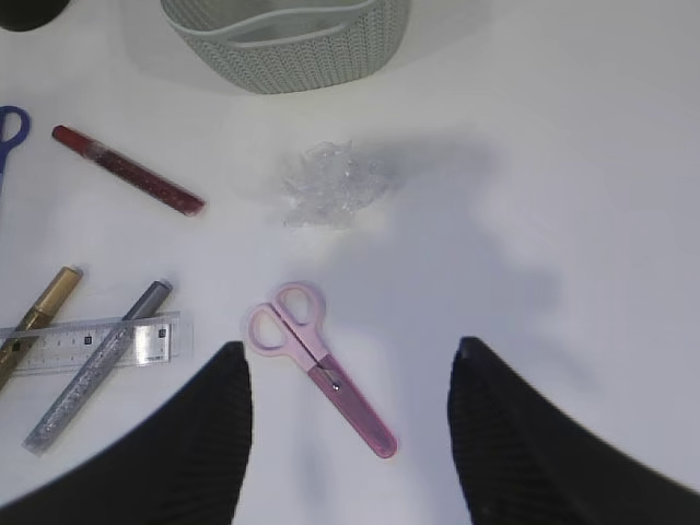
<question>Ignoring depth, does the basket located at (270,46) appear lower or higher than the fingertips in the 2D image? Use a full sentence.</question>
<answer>The basket located at (270,46) is higher in the 2D image.</answer>
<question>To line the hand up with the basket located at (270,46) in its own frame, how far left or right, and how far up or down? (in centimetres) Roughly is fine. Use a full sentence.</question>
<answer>In the gripper's own frame, pointing the fingers straight at the basket located at (270,46) calls for a shift of 4 centimetres to the left and 5 centimetres up.</answer>
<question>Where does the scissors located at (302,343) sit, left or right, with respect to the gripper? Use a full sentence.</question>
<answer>To center on the scissors located at (302,343), the arm must translate left.</answer>
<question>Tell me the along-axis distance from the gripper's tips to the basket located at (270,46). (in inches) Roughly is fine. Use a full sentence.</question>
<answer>The approach depth from the fingertips to the basket located at (270,46) is about 9 inches.</answer>
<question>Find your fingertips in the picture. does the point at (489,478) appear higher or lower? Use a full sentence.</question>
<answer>In the picture, the point at (489,478) appears lower than the fingertips.</answer>
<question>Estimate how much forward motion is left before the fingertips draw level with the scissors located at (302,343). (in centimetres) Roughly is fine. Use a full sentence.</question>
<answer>Along the tool axis, the scissors located at (302,343) sits beyond the tool tip by 19 centimetres.</answer>
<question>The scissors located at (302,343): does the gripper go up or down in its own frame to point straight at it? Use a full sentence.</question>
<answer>For pointing at the scissors located at (302,343), the required vertical shift in the end effector's frame is down.</answer>
